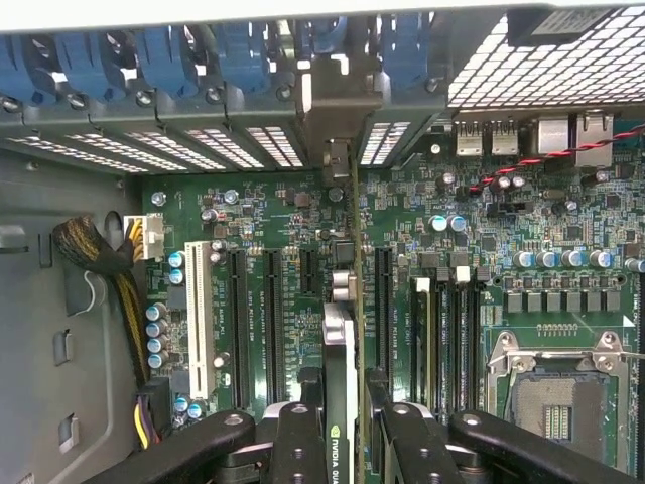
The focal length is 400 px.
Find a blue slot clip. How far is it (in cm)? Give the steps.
Position in the image: (247, 49)
Opposite edges: (218, 60), (268, 55)
Span in the image = sqrt((268 - 218)^2 + (60 - 55)^2) = 50 px
Real span: about 1.3 cm
Distance = focal length * real span / span in the image = 400 * 1.3 / 50 = 10.4 cm
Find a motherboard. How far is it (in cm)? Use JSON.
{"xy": [565, 251], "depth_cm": 21.5}
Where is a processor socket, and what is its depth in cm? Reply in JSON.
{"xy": [554, 393], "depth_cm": 21.8}
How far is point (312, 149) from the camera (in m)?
0.164
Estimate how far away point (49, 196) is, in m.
0.164
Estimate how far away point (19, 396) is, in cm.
14.8
